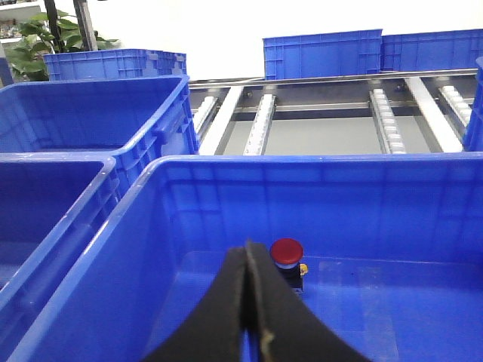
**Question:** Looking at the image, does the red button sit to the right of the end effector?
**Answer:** yes

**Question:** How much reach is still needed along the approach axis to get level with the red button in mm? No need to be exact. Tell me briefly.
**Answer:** Looks like 277 millimetres.

